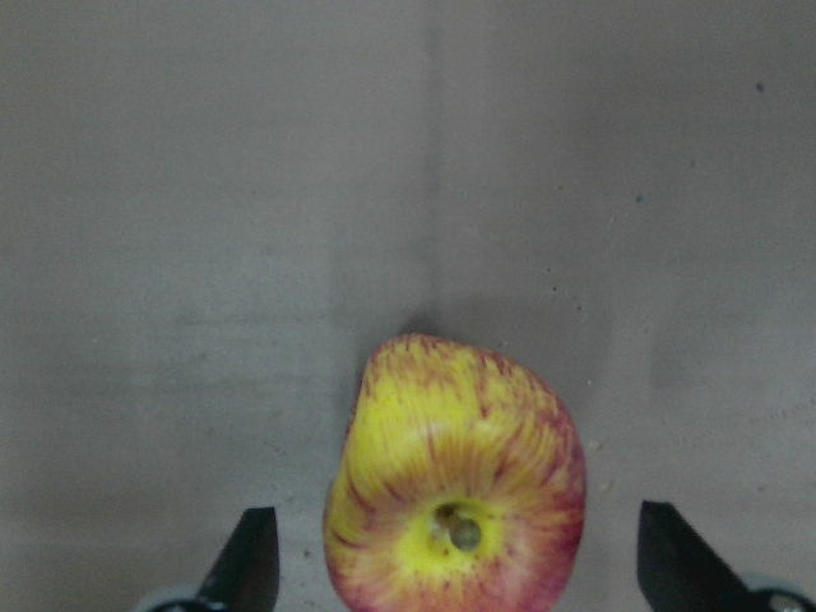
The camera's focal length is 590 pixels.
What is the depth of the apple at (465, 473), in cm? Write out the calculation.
Real size ≈ 5.4 cm
Edge pixels: (338, 473), (584, 473)
Size in pixels = 584 - 338 = 246 px
Depth = focal length * real size / size in pixels = 590 * 5.4 / 246 = 13.0 cm
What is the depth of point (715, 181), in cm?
17.8
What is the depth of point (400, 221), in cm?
18.0
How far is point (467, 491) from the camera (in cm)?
12.3
